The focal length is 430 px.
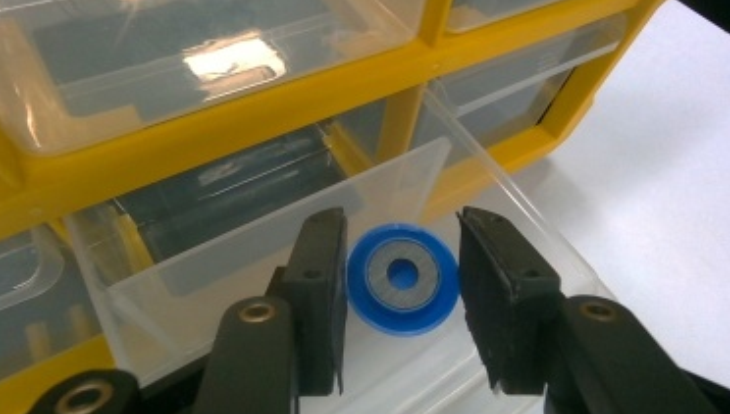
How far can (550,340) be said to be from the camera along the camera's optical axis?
73mm

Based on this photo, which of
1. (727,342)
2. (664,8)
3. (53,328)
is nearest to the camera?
(53,328)

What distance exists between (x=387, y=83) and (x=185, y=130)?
0.06m

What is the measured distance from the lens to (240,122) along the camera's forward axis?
0.12 m

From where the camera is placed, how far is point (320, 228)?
3.73 inches

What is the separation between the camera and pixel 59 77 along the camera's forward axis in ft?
0.31

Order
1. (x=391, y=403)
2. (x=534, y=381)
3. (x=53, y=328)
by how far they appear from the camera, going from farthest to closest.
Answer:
(x=391, y=403)
(x=53, y=328)
(x=534, y=381)

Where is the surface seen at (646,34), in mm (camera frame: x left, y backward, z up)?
(-249, -378, 153)

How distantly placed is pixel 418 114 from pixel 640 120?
0.800 feet

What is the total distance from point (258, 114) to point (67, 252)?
0.07 m

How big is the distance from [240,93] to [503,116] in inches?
6.17

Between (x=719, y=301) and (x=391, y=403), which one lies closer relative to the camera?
(x=391, y=403)

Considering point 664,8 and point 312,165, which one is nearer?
point 312,165

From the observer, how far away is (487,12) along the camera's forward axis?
0.483 feet

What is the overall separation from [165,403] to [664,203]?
31.1 centimetres

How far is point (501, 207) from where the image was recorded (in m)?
0.26

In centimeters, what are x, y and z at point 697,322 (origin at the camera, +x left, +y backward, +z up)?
(-18.3, -23.2, -6.4)

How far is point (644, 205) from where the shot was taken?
0.27 metres

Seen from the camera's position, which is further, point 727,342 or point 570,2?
point 727,342

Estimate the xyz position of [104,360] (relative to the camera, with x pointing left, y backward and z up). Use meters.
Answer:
(0.104, -0.167, -0.061)

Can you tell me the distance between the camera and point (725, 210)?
0.915 feet

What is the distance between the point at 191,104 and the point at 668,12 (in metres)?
0.47

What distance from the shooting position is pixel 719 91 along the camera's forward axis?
34.7cm
